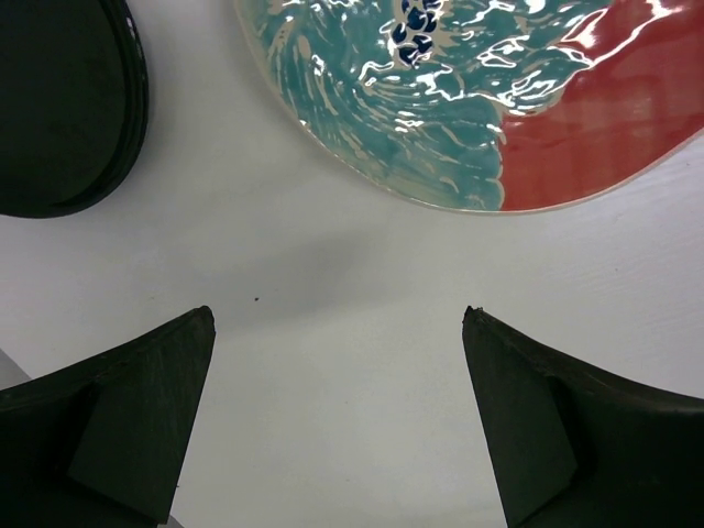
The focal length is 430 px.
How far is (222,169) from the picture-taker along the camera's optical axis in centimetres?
21.9

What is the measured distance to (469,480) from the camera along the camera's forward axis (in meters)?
0.333

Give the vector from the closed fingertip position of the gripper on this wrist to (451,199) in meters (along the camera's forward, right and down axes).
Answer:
(0.045, 0.050, -0.048)

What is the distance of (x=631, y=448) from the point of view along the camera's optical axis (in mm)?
59

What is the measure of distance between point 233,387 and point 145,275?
0.321 ft

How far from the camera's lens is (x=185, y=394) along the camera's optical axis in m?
0.125

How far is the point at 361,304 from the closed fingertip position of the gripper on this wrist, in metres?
0.107

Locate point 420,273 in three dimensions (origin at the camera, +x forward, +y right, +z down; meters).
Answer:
(0.243, 0.036, 0.005)

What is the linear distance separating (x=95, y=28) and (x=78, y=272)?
0.141 metres

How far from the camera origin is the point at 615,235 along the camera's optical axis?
0.740 ft

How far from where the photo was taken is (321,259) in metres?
0.242

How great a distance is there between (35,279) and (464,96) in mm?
266

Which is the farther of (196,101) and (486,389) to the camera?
(196,101)

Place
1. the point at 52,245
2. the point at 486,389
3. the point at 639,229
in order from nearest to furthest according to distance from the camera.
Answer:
1. the point at 486,389
2. the point at 639,229
3. the point at 52,245

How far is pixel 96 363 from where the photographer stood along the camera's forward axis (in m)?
0.095

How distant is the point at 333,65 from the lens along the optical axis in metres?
0.177

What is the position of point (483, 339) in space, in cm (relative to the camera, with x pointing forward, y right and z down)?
(12.6, 3.7, 2.2)

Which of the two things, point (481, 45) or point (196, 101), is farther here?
point (196, 101)

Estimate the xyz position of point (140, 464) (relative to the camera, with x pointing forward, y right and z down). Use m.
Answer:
(0.099, -0.050, 0.046)

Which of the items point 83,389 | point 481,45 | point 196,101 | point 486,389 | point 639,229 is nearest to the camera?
point 83,389

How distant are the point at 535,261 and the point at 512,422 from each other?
15.1 centimetres

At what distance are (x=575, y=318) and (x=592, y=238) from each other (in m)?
0.053

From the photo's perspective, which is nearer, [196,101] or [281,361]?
[196,101]

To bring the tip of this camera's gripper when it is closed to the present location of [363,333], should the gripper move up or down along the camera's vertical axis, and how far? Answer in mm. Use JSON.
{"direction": "down", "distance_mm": 24}

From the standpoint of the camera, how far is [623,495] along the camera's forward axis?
0.064 metres

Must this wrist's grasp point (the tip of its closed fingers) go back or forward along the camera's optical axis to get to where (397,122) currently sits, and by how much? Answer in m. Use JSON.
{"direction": "forward", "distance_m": 0.039}

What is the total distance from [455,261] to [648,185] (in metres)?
0.101
